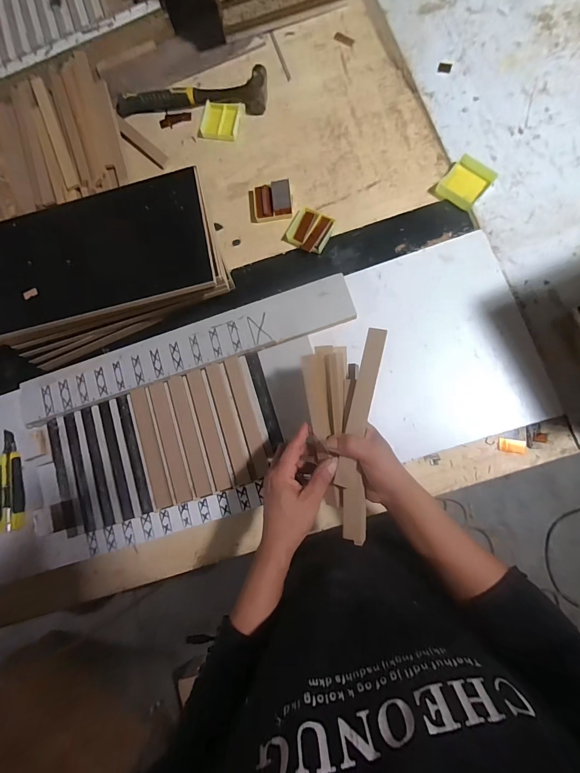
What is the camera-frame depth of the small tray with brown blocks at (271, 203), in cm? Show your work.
Edge pixels: (252, 206), (292, 200)
Actual size across the line of sight ≈ 6.9 cm
Apparent size = √((292 - 252)² + (206 - 200)²) = 40 px
Focal length ≈ 330 px
Depth = focal length · actual size / apparent size = 330 · 6.9 / 40 = 56.9 cm
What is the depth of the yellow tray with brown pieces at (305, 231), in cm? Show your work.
Edge pixels: (289, 225), (327, 242)
Actual size across the line of sight ≈ 7.0 cm
Apparent size = √((327 - 289)² + (242 - 225)²) = 42 px
Depth = focal length · actual size / apparent size = 330 · 7.0 / 42 = 55.0 cm
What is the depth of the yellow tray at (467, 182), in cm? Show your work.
Edge pixels: (474, 159), (441, 200)
Actual size across the line of sight ≈ 8.6 cm
Apparent size = √((474 - 441)² + (200 - 159)²) = 53 px
Depth = focal length · actual size / apparent size = 330 · 8.6 / 53 = 53.5 cm
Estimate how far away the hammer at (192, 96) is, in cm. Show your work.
Edge pixels: (118, 96), (267, 93)
Actual size across the line of sight ≈ 27.2 cm
Apparent size = √((267 - 118)² + (96 - 93)²) = 149 px
Depth = focal length · actual size / apparent size = 330 · 27.2 / 149 = 60.2 cm
